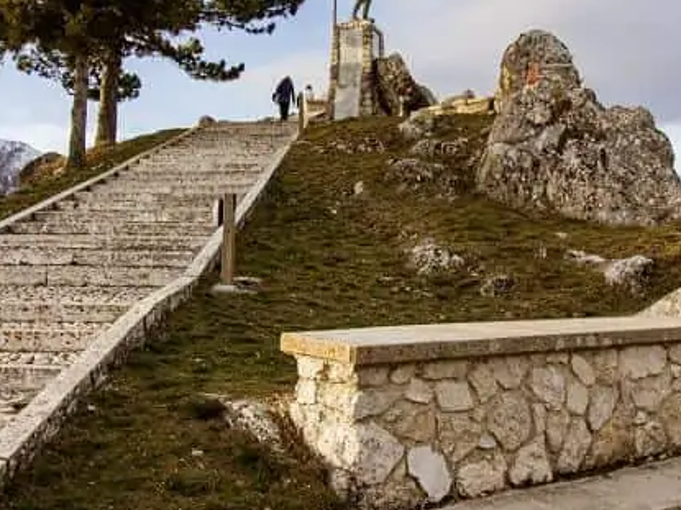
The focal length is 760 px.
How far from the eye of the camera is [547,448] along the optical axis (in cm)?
567

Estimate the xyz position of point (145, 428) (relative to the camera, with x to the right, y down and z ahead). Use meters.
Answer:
(-1.51, 1.33, 5.79)

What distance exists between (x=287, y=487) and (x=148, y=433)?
1406 millimetres

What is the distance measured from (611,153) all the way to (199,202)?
843 cm

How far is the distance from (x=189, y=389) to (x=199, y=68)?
66.4ft

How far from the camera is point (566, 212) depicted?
14.9 m

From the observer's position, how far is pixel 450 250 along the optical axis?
12456 millimetres

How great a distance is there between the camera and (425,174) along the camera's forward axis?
1824cm

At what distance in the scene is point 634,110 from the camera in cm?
1638

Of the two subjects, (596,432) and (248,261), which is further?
(248,261)

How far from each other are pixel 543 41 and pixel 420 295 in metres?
13.5

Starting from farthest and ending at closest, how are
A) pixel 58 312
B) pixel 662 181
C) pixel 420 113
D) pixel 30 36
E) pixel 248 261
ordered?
pixel 420 113
pixel 30 36
pixel 662 181
pixel 248 261
pixel 58 312

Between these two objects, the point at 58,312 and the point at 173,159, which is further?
the point at 173,159

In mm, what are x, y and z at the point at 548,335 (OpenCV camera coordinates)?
(1524, 585, 5624)

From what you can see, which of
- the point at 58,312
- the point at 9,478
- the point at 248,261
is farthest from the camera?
the point at 248,261

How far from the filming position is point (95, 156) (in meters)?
23.6

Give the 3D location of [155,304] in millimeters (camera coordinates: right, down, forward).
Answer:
(-2117, 551, 8541)

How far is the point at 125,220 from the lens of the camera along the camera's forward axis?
1439 centimetres

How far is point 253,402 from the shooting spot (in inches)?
237

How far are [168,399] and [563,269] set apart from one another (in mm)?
6804

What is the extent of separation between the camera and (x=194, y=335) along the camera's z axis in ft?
27.6

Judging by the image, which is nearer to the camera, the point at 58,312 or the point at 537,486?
the point at 537,486

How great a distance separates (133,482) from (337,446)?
137cm
